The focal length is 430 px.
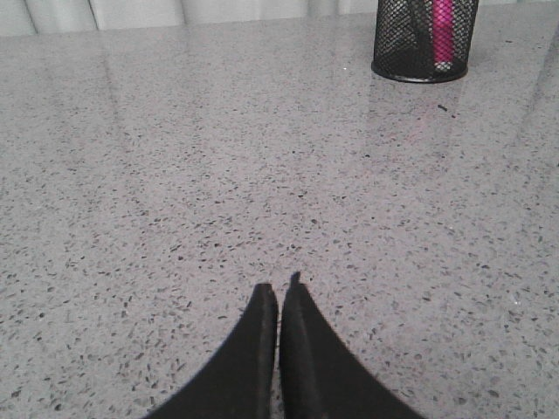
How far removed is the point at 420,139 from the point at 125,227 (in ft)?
0.61

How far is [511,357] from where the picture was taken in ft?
0.49

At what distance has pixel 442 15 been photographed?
334mm

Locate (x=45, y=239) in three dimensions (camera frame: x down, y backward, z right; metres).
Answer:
(0.023, -0.211, -0.114)

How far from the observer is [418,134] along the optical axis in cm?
28.4

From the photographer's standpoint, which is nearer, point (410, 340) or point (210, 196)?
point (410, 340)

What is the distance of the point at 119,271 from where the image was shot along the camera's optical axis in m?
0.19

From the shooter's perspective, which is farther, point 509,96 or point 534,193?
point 509,96

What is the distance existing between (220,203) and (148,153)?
78mm

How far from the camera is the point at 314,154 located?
0.882ft

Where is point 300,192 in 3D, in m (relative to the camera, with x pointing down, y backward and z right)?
(0.000, -0.236, 0.011)

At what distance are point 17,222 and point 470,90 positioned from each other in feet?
1.05

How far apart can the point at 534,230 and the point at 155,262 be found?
17.6 centimetres

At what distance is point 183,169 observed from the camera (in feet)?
0.85

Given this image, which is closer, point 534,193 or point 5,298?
point 5,298

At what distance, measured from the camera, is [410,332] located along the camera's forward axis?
0.16 m

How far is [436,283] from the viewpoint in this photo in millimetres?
179
